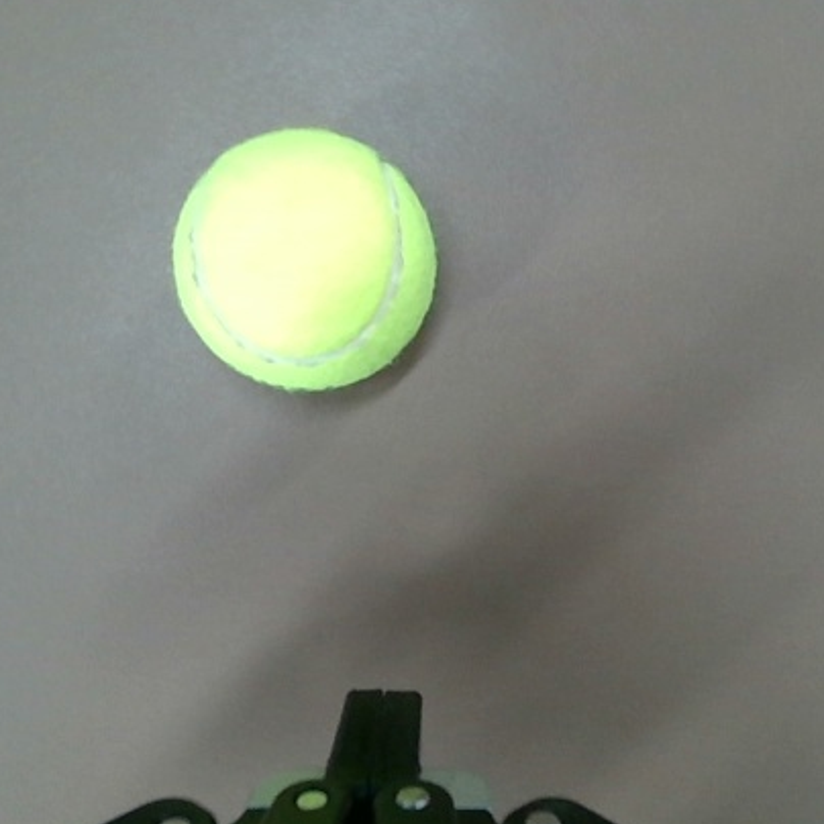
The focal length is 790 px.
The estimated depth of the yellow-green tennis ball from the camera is 18 centimeters.
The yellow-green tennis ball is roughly 6 centimeters across.
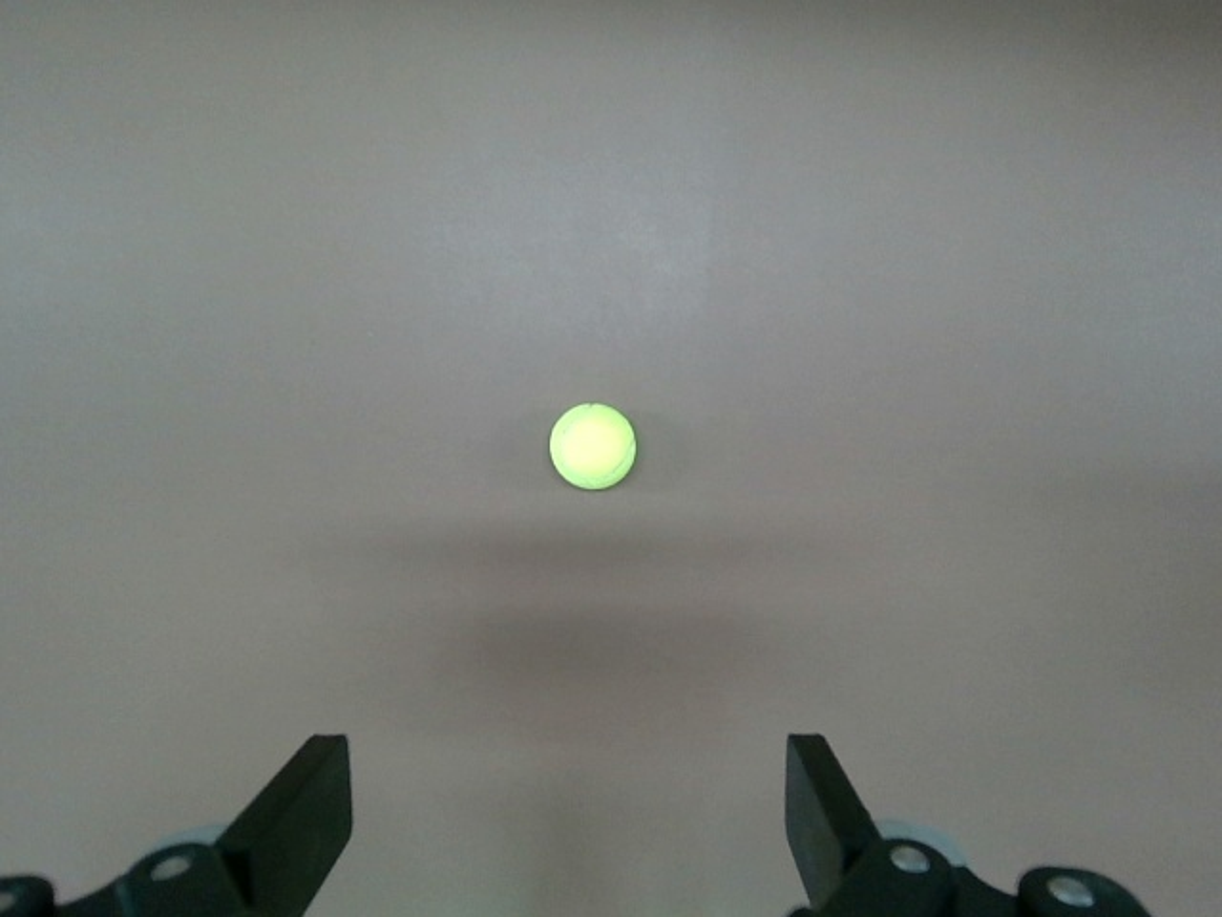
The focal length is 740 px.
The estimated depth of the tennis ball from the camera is 55 centimeters.
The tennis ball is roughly 7 centimeters across.
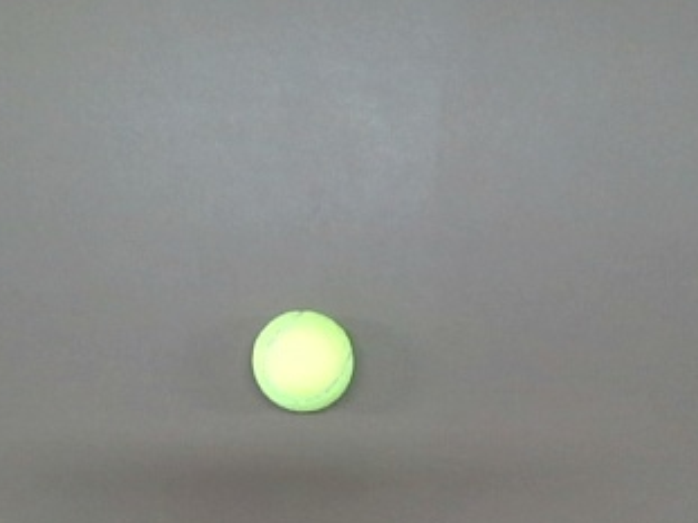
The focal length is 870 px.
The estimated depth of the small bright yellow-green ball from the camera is 55 centimeters.
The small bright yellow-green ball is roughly 7 centimeters across.
